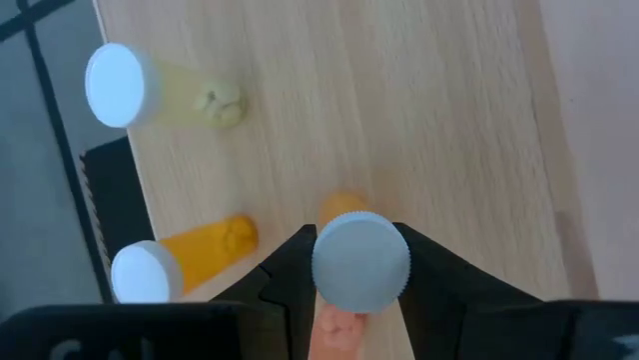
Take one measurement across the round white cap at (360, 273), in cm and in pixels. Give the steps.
Real size: about 2.6 cm
Edges: (360, 212), (360, 312)
Size in pixels = 312 - 212 = 100 px
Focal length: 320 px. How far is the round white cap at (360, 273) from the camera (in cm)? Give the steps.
Depth = focal length * real size / size in pixels = 320 * 2.6 / 100 = 8.3 cm
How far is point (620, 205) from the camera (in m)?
0.151
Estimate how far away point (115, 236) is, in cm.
128.0
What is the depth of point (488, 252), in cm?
13.0
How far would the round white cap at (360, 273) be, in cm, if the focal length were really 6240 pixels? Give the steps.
Depth = focal length * real size / size in pixels = 6240 * 2.6 / 100 = 162.2 cm
